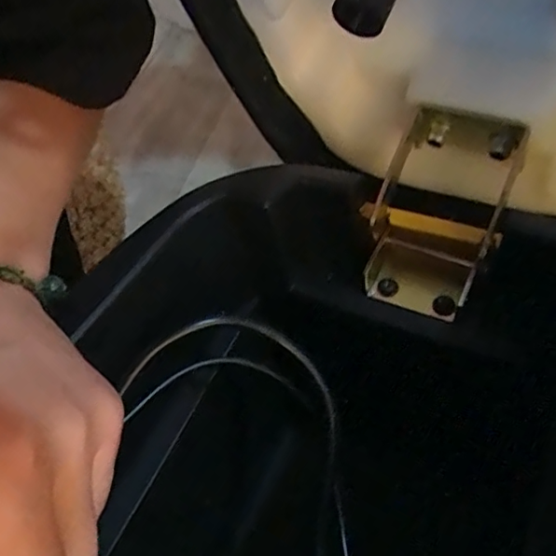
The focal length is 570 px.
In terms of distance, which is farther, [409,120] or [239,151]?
[239,151]

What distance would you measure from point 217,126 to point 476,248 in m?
0.80

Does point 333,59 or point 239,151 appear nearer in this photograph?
point 333,59

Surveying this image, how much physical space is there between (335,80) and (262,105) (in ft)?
0.14

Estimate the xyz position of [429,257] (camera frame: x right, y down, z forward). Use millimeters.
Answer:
(78, -11, 293)

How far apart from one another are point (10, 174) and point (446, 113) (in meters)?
0.20

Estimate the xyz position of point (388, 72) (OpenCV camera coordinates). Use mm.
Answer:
(56, -105, 289)

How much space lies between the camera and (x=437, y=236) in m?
0.29

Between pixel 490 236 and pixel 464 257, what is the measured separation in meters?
0.02

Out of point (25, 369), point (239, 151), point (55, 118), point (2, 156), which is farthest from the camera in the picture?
point (239, 151)

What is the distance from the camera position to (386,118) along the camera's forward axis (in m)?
0.30

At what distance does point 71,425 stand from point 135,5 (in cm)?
19.5

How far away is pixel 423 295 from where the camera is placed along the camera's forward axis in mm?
291

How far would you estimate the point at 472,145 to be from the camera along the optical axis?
0.29 m

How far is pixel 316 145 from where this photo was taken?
32.5 centimetres

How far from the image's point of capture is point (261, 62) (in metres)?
0.30

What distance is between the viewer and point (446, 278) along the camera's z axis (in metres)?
0.29

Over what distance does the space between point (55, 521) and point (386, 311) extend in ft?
0.62

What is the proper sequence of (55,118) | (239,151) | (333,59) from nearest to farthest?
(55,118)
(333,59)
(239,151)

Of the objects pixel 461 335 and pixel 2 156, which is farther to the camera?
pixel 461 335

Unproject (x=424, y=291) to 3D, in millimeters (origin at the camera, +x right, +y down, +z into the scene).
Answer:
(76, 7, 292)

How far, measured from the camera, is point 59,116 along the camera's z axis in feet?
0.85

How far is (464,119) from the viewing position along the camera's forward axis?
0.28m
